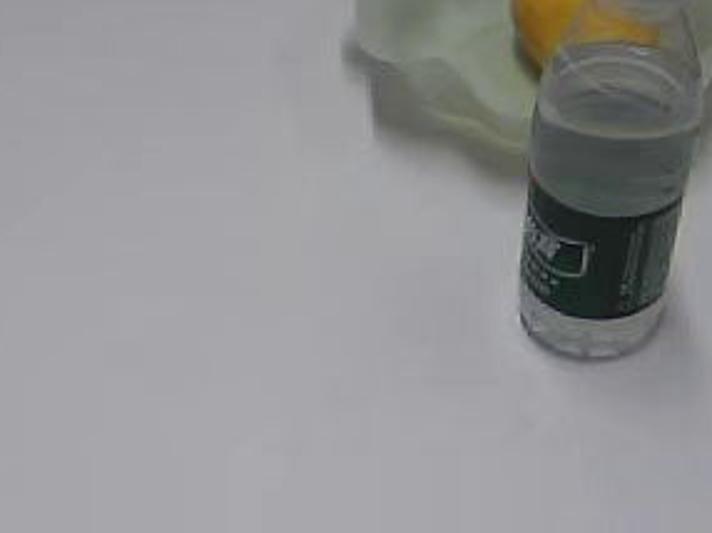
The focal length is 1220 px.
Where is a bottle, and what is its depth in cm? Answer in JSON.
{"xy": [616, 118], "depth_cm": 39.4}
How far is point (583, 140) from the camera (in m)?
0.403
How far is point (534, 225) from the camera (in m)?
0.444
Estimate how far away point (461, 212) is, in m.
0.546
